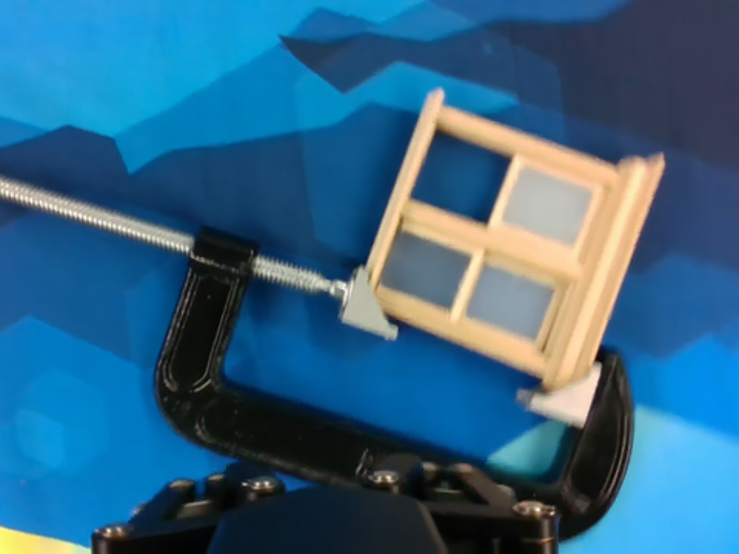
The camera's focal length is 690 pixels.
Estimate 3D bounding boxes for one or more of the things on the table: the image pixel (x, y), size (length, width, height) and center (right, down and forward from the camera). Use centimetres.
small wooden window frame: [587, 276]; [14.8, 14.8, 2.9]; [8.3, -2.3, 43.9] cm

